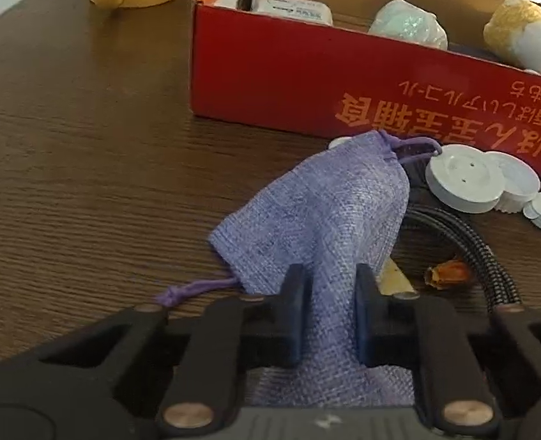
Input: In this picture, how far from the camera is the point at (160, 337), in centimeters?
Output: 8.8 centimeters
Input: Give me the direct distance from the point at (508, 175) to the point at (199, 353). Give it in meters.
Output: 0.227 meters
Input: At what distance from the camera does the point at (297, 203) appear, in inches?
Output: 6.8 inches
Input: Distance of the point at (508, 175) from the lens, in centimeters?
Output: 24.6 centimeters
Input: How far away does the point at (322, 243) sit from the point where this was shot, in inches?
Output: 6.0 inches
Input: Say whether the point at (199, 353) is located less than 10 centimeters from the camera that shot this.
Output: Yep
